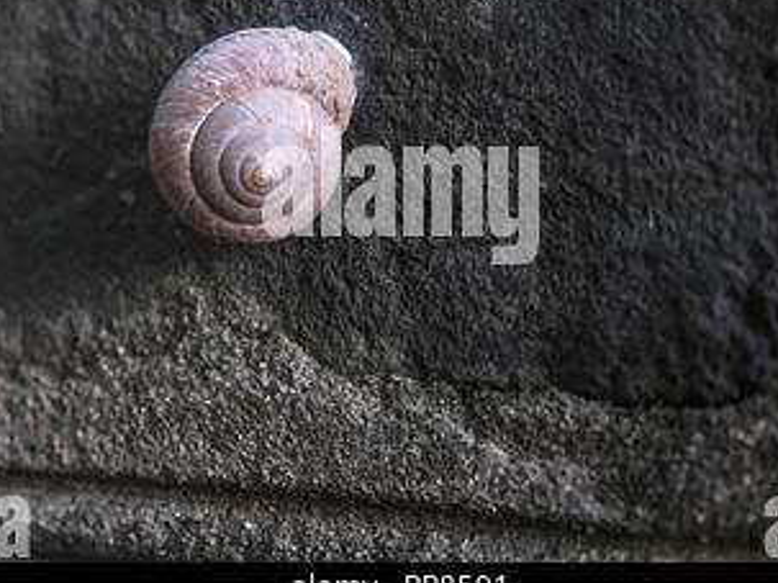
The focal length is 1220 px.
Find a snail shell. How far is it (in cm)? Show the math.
Pixel: (252, 132)
Edge pixels: (193, 227), (319, 32)
Span in pixels = √((319 − 193)² + (227 − 32)²) = 232 px
Actual span ≈ 2.1 cm
Depth = focal length × actual span / span in pixels = 1220 × 2.1 / 232 = 11.0 cm
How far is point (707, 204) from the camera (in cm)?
11.2
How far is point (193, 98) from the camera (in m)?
0.11
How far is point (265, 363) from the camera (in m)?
0.12
